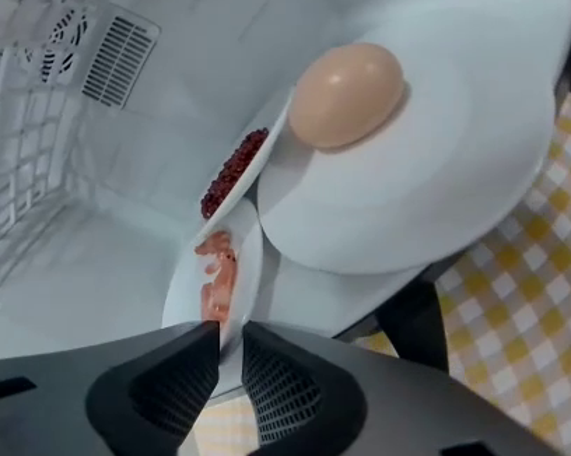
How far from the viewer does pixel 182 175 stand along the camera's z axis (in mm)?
225

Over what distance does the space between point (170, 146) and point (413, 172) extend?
0.23 m

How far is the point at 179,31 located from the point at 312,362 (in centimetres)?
26.8

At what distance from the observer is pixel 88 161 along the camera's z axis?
171mm

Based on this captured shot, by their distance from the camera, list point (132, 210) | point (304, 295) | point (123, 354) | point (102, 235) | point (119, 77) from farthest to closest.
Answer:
point (132, 210) → point (102, 235) → point (119, 77) → point (304, 295) → point (123, 354)

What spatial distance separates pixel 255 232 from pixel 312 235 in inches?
1.78

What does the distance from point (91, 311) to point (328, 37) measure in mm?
355

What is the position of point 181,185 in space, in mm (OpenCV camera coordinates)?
(-124, -52, 232)

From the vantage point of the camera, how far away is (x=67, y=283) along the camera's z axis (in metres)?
0.13

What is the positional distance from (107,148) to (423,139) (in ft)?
0.90

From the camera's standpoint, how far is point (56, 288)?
0.12m

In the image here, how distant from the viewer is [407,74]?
0.09 metres

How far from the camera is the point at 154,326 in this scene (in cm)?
16.9

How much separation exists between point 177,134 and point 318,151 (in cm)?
16.7

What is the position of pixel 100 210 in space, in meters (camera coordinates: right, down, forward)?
(-0.231, -0.022, 0.202)

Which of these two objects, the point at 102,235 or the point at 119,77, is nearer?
the point at 119,77

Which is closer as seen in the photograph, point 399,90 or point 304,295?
point 399,90

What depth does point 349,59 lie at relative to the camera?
8.2 cm

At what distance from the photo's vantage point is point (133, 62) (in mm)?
139

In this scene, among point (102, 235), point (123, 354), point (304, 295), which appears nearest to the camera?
point (123, 354)

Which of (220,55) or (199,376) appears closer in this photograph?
(199,376)

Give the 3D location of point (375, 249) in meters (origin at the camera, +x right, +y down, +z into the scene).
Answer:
(0.035, 0.008, 0.084)

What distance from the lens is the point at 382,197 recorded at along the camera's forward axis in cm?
8.7
